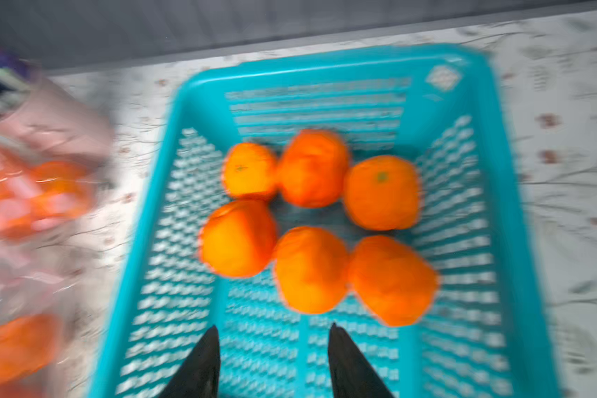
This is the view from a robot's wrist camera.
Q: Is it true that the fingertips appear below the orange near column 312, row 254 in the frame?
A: Yes.
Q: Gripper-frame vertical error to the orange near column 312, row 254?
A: The gripper should go 0.03m down.
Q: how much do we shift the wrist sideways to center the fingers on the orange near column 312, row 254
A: It's 0.03m right.
